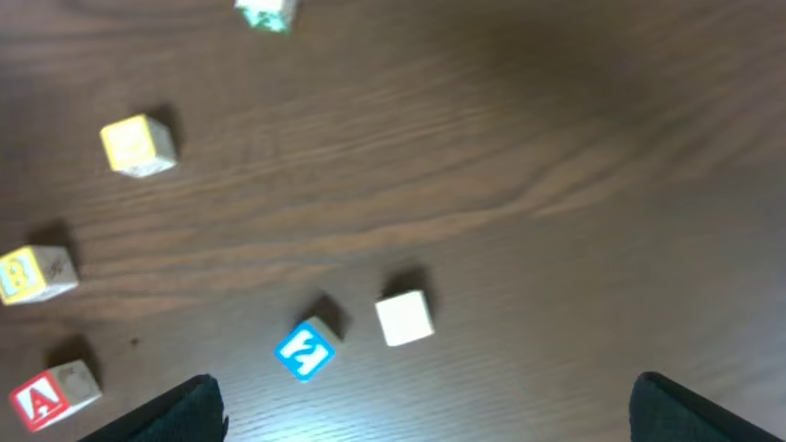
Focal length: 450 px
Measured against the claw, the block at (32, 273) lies left.
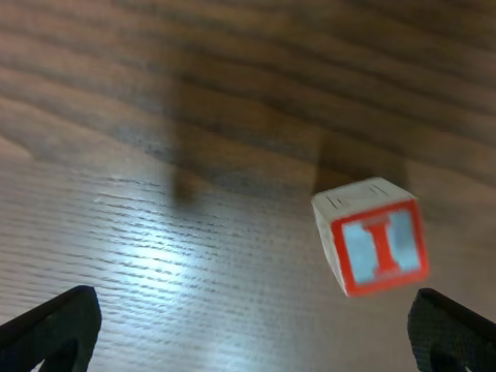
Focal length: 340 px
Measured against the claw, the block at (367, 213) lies right.
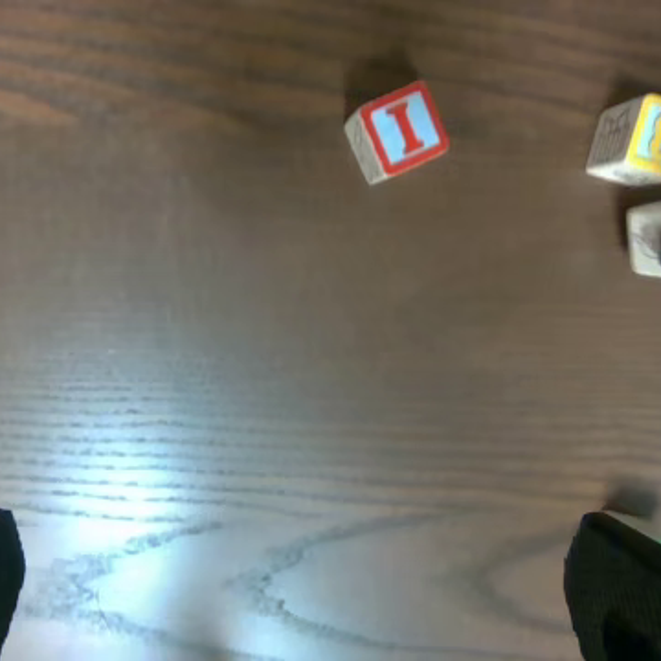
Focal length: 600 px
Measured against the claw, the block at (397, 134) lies right.
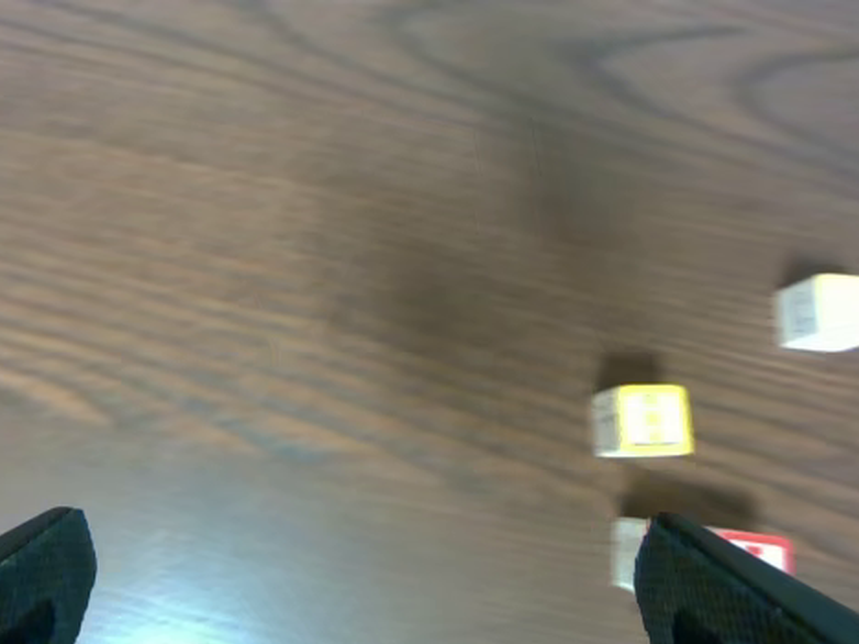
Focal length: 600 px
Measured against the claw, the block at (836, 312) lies right.
